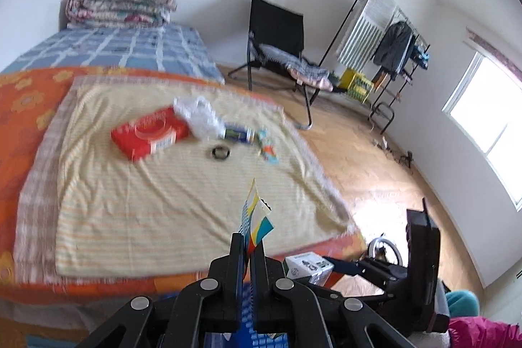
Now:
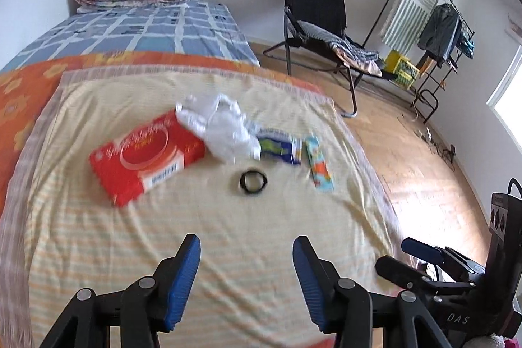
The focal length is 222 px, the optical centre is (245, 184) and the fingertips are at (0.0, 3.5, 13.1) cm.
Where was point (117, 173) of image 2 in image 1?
[133, 140]
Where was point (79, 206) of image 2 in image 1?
[103, 161]
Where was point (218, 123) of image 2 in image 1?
[198, 113]
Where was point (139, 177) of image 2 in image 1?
[149, 143]
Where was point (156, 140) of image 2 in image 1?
[157, 123]
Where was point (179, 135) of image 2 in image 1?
[173, 120]
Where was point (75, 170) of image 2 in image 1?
[98, 141]
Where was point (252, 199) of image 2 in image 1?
[220, 162]
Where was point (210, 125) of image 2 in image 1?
[193, 114]
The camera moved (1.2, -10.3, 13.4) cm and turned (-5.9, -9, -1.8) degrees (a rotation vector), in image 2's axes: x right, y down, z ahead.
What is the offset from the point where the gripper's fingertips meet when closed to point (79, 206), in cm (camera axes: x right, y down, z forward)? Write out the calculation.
In image 1: (103, 161)
Lens distortion: too large to triangulate
Depth ≈ 20.1 cm
Right of the camera ≈ -19.0 cm
Down from the camera ≈ 2.5 cm
Offset = (right, down, depth) − fingertips = (-19.0, 2.5, 20.1) − (0.0, 3.5, 13.1) = (-19.0, -1.0, 7.0) cm
Between the fingers? no
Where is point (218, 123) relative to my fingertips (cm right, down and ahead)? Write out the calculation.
In image 1: (198, 113)
Lens distortion: too large to triangulate
Depth ≈ 25.6 cm
Right of the camera ≈ -3.2 cm
Down from the camera ≈ -7.2 cm
Offset = (right, down, depth) − fingertips = (-3.2, -7.2, 25.6) − (0.0, 3.5, 13.1) = (-3.2, -10.7, 12.5) cm
Between the fingers? no
